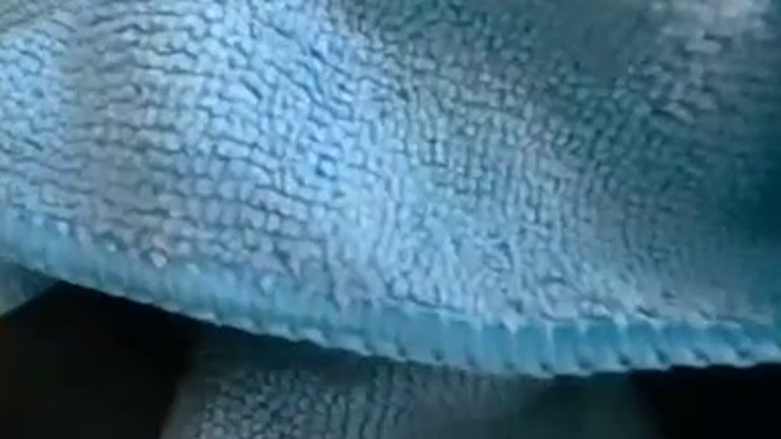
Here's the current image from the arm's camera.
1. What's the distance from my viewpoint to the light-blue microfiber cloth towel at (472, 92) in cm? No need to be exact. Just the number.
7
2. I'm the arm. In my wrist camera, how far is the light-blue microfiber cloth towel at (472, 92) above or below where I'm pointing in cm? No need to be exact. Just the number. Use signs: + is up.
3
